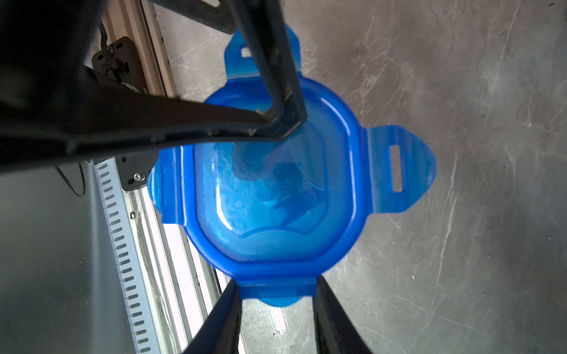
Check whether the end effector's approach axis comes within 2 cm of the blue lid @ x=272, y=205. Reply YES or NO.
NO
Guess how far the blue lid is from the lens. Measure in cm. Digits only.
8.1
